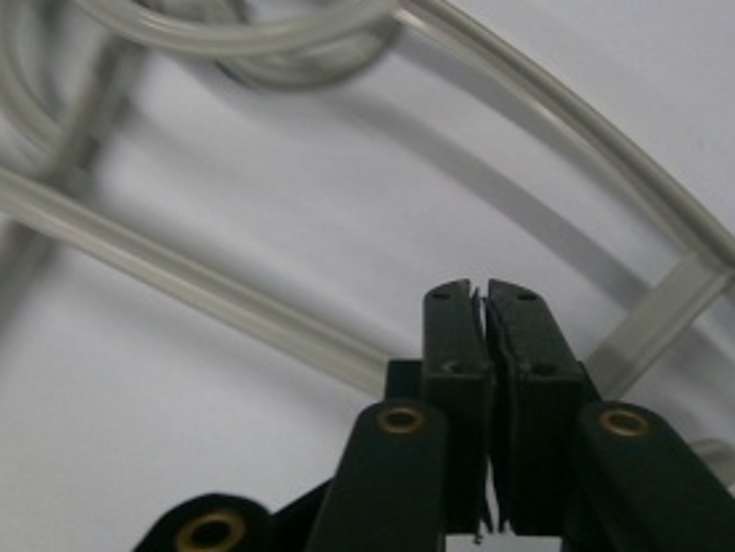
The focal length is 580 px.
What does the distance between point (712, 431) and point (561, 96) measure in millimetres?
104

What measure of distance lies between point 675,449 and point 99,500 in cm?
13.5

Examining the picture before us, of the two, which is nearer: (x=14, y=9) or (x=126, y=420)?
(x=126, y=420)

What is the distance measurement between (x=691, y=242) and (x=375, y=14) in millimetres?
121

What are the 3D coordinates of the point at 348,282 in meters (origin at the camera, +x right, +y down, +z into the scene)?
(-0.005, 0.002, 0.159)

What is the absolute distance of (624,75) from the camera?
0.171 meters

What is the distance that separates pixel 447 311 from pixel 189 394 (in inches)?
3.41

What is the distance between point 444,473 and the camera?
0.061m

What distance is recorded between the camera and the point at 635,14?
180mm

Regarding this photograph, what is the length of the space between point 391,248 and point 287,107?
0.201 ft

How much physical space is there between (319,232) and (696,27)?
0.444ft

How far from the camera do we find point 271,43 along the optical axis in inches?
7.01

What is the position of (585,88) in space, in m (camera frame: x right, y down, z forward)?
(0.067, -0.057, 0.172)

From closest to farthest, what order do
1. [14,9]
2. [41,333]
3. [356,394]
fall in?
[356,394], [41,333], [14,9]

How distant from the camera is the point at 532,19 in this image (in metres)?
0.186

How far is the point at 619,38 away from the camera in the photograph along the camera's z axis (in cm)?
17.7

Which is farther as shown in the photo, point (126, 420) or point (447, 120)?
point (447, 120)

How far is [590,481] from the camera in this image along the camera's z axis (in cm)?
6.2

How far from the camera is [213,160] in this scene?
183mm

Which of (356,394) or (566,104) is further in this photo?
(566,104)

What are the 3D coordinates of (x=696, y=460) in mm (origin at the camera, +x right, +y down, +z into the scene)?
(36, 20, 59)

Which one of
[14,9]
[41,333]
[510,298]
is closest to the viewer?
[510,298]

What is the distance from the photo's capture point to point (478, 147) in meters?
0.169
